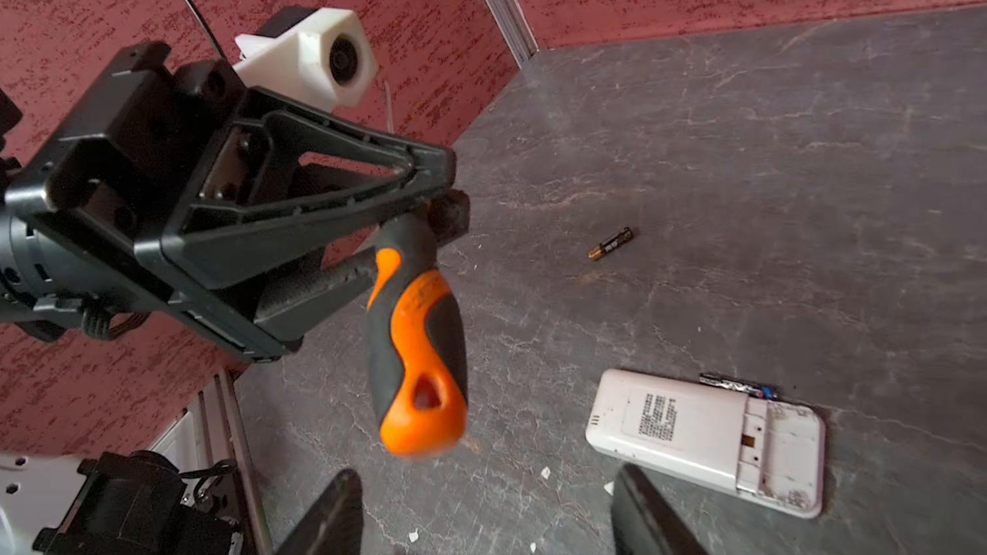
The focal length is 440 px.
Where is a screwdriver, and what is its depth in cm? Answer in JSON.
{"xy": [415, 336], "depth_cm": 10.4}
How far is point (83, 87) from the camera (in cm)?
51.9
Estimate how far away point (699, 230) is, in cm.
37.8
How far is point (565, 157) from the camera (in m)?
0.549
